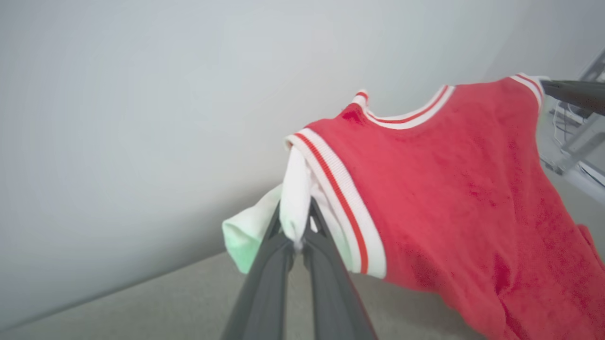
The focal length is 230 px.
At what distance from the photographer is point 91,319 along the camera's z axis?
0.618ft

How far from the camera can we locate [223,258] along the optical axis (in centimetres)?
24.8

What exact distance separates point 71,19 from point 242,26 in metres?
0.128

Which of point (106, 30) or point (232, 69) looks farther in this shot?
point (232, 69)

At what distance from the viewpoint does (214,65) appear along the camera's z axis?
8.82 inches

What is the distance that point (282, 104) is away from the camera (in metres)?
0.283

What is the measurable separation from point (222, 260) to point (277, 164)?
15.4 cm

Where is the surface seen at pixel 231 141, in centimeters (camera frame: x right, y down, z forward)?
(-8.8, -2.8, 29.2)

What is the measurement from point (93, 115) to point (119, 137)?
0.030 meters

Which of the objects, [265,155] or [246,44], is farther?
[265,155]

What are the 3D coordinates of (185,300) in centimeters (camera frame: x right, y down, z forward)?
(-10.6, 12.5, 21.0)

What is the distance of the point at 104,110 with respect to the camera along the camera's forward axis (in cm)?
21.2

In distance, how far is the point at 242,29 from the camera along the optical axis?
0.696 ft

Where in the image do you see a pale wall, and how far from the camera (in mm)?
[142,95], 216 mm

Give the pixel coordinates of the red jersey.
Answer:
[449,189]

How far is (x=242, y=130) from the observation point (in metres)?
0.286

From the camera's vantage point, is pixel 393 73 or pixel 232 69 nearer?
pixel 232 69

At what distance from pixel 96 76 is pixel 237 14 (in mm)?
133

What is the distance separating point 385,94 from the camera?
1.117 ft
